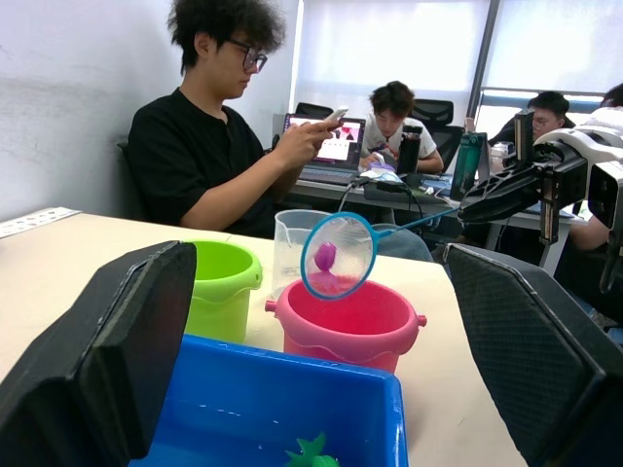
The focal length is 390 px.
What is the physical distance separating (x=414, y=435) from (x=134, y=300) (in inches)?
12.32

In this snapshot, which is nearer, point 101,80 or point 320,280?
point 320,280

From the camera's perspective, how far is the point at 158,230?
76.4 cm

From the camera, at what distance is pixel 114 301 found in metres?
0.064

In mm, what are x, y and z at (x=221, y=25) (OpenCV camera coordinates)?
(-193, -455, 847)

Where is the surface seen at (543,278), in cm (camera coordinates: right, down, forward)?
(4.4, 0.9, 7.1)

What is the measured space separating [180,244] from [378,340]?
0.229 metres

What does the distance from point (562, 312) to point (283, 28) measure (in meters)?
0.987

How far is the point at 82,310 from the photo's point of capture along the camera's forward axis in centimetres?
6.1

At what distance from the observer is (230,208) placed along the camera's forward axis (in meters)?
0.869

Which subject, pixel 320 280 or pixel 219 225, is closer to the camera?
pixel 320 280

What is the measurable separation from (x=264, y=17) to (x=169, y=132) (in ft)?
1.111

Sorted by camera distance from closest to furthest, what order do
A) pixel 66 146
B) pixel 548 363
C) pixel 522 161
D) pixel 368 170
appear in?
pixel 548 363, pixel 522 161, pixel 66 146, pixel 368 170

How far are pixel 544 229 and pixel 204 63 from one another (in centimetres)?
82.7

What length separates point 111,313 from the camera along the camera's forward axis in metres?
0.061

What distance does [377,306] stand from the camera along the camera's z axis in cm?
36.5

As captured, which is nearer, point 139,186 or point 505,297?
point 505,297

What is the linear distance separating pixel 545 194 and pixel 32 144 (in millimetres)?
828

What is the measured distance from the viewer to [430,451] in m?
0.294

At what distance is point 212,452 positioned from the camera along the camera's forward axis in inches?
10.37

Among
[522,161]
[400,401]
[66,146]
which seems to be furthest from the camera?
[66,146]

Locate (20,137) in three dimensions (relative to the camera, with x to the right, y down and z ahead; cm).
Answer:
(-52.3, -16.9, 69.2)

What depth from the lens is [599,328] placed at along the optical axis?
0.061 m
